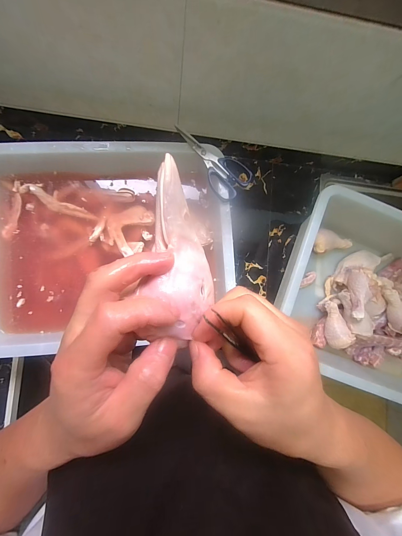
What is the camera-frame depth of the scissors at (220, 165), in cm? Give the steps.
Edge pixels: (175, 125), (234, 198)
Real span across the view ≈ 18.9 cm
Apparent span = √((234 − 175)² + (198 − 125)²) = 94 px
Focal length ≈ 260 px
Depth = focal length × real span / apparent span = 260 × 18.9 / 94 = 52.3 cm
